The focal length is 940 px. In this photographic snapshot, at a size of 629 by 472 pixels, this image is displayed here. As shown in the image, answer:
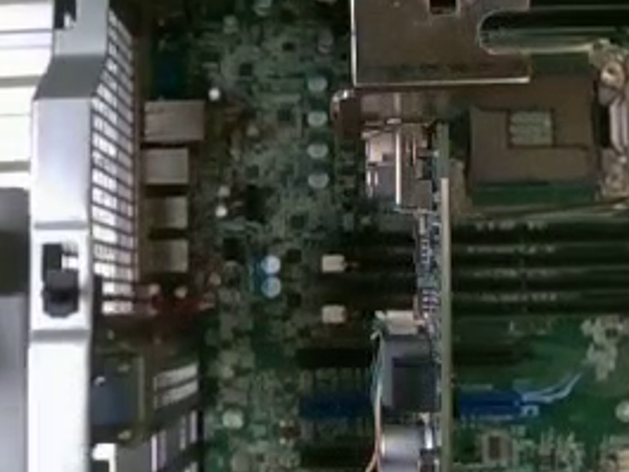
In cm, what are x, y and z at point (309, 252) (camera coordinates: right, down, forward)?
(-0.2, 0.7, 39.9)

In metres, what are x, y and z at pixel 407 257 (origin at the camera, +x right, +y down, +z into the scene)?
(0.039, 0.009, 0.395)

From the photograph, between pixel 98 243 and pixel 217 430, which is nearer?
pixel 98 243

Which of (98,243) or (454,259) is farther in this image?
(454,259)

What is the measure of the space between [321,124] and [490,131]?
0.238 feet

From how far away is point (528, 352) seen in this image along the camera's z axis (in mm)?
393

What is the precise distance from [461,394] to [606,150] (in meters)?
0.121

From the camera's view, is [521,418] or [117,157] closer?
[117,157]

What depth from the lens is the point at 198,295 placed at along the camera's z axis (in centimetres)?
39.5

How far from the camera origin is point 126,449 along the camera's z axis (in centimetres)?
28.3

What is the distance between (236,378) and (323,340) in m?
0.041

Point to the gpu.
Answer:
(414,337)

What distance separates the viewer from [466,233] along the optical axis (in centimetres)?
39.7

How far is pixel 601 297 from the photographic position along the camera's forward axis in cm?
39.3

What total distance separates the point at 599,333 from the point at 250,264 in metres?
0.151

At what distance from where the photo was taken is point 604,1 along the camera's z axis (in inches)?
15.83

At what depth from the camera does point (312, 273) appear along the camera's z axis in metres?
0.398

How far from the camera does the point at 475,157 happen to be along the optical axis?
0.400 meters
